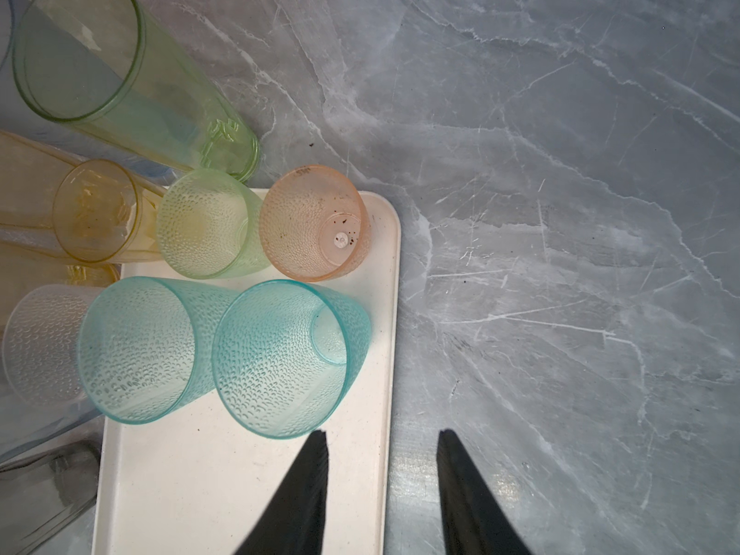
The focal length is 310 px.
Of pixel (255,462) and pixel (294,288), the one sitting further away is pixel (255,462).
Out of pixel (739,268) and pixel (248,317), closest to the camera is pixel (248,317).
Pixel (648,95) has a depth from the camera of 10 in.
The real-world distance between pixel (720,285) and pixel (294,288) is approximately 13 in.
Pixel (718,398) lies at roughly 9 in from the camera.
The range from the camera to pixel (720,285) is 9 in.
